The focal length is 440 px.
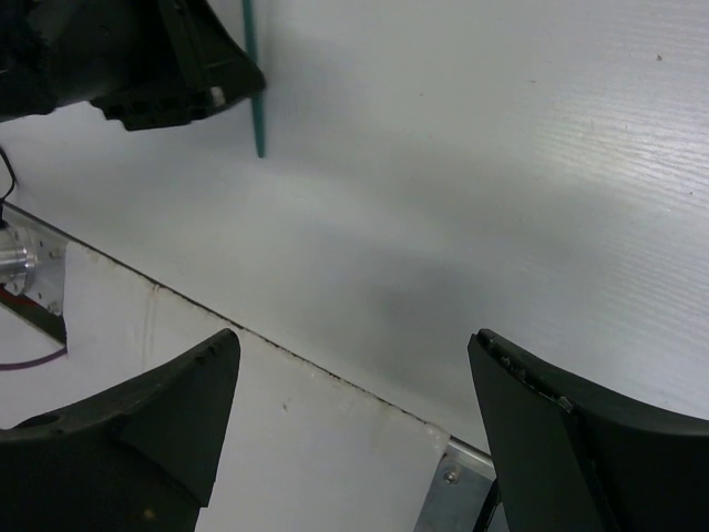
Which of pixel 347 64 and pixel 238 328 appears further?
pixel 238 328

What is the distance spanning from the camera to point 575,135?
221mm

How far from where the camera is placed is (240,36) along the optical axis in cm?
30.2

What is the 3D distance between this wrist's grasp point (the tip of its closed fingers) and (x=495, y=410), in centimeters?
5.1

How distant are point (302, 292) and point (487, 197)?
145 millimetres

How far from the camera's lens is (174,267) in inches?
14.76

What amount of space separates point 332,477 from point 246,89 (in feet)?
0.913

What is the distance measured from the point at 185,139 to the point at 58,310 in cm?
26.1

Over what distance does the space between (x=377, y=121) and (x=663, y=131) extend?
15.0 centimetres

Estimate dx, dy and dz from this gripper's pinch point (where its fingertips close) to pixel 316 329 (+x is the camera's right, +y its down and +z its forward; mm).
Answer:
(-30, 21, 169)

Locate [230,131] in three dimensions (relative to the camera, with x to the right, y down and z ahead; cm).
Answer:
(-9.5, -10.2, 32.1)

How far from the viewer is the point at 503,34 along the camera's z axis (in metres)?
0.228

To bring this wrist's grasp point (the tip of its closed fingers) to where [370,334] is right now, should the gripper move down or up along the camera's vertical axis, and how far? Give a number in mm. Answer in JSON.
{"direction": "down", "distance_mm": 21}

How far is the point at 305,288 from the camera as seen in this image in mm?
316

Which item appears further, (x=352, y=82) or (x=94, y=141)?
(x=94, y=141)

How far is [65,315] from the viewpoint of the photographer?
457 mm

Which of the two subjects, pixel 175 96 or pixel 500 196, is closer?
pixel 175 96

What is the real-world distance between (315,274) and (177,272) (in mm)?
141

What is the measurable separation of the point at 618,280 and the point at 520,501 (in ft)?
0.525

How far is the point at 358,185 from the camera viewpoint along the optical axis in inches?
11.09

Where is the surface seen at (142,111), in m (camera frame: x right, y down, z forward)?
(-0.112, -0.081, 0.222)

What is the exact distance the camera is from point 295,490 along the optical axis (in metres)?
0.346

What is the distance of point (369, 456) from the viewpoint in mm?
308

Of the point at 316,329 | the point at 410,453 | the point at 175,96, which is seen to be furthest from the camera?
the point at 316,329

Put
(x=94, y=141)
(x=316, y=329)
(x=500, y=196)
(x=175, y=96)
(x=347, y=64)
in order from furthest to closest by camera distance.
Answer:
(x=94, y=141)
(x=316, y=329)
(x=347, y=64)
(x=500, y=196)
(x=175, y=96)

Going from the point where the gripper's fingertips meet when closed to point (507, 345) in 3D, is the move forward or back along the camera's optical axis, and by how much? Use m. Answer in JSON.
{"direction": "back", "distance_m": 0.024}

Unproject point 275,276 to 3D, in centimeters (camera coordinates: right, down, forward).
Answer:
(-6.3, 0.6, 32.6)
